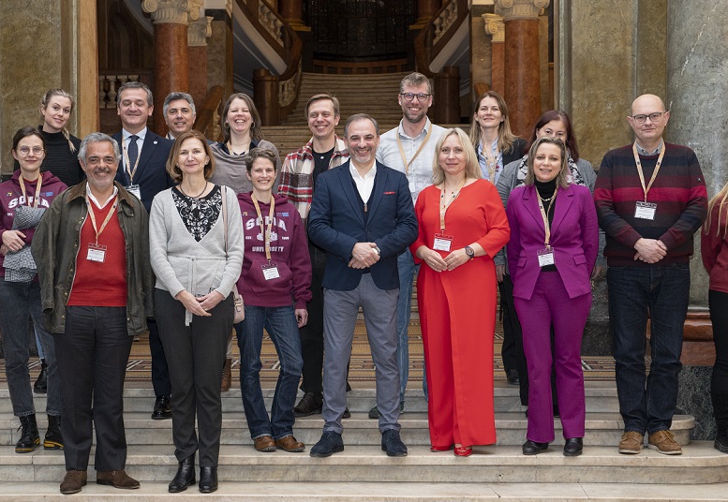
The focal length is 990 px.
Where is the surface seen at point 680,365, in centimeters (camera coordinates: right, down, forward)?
(160, 58, 506)

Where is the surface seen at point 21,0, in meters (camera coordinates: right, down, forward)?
(-2.44, -1.78, 7.01)

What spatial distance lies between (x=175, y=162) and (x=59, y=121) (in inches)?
38.3

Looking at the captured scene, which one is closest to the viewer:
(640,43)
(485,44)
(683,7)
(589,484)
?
(589,484)

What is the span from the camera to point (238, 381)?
5955 mm

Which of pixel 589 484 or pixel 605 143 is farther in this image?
pixel 605 143

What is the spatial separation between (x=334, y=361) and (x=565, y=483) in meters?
1.26

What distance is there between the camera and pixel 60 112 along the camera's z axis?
17.0 feet

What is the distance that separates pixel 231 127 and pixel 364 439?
1.79m

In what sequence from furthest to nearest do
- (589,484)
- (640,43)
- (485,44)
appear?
(485,44), (640,43), (589,484)

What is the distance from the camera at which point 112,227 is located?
4580mm

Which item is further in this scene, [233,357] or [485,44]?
[485,44]

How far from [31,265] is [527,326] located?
245 centimetres

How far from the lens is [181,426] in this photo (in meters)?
4.58

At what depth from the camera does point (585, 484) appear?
4765 mm

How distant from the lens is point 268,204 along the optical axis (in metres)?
4.97

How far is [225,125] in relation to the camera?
5.33 meters

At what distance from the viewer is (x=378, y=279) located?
4848mm

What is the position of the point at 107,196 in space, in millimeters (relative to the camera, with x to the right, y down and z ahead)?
(-1217, -260, 4664)

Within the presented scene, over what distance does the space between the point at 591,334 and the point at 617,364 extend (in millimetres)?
1961

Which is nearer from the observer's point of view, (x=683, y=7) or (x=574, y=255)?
(x=574, y=255)

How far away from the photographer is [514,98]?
1351 cm

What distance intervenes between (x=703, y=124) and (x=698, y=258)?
2.58ft
